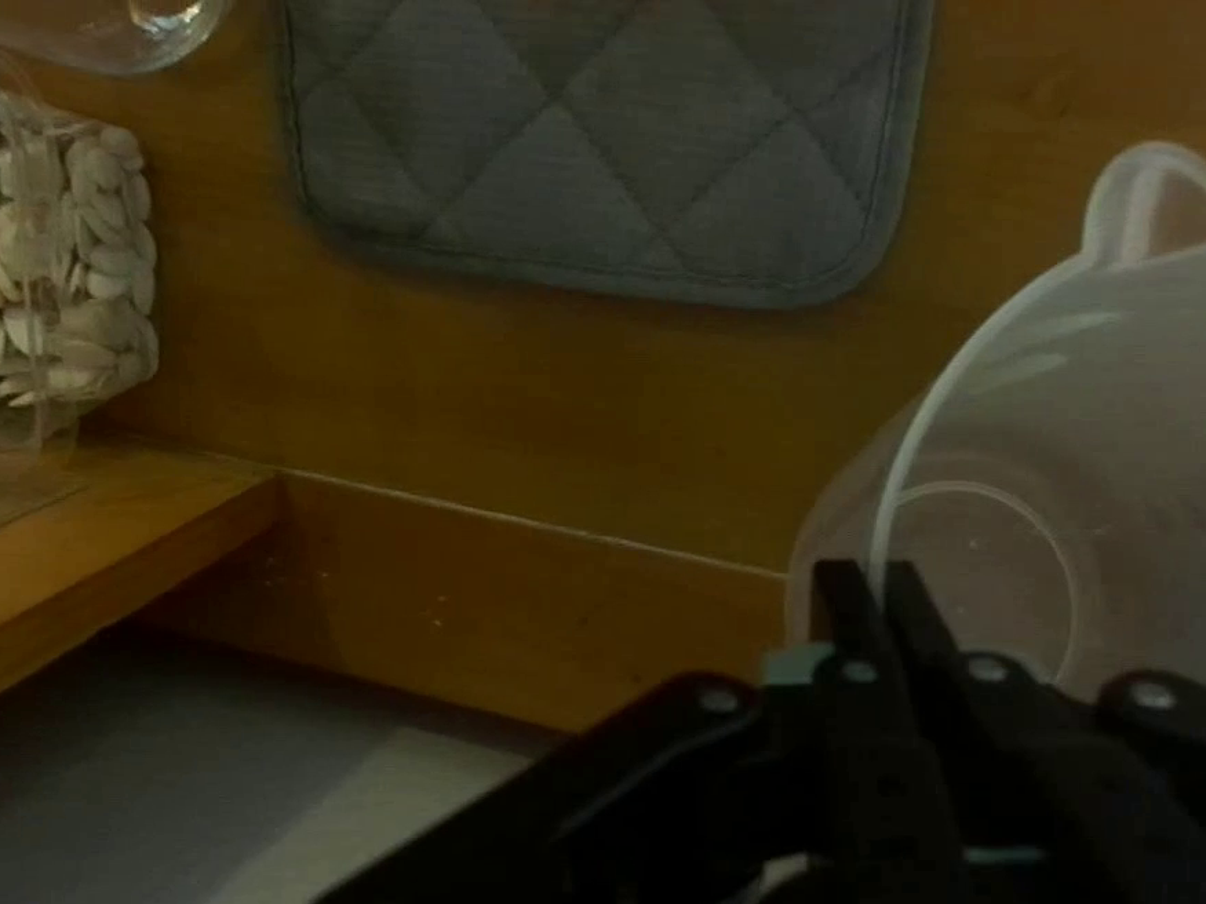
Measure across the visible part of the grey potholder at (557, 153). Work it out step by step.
Real size: about 20.4 cm
Edge pixels: (291, 153), (908, 153)
Apparent size = 908 - 291 = 617 px
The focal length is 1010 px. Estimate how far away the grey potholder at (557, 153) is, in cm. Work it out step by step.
Distance from the camera = focal length * real size / apparent size = 1010 * 20.4 / 617 = 33.4 cm
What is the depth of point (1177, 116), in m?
0.28
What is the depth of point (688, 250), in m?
0.31
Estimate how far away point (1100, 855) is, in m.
0.09
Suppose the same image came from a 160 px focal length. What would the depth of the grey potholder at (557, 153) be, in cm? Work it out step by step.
Distance from the camera = focal length * real size / apparent size = 160 * 20.4 / 617 = 5.3 cm
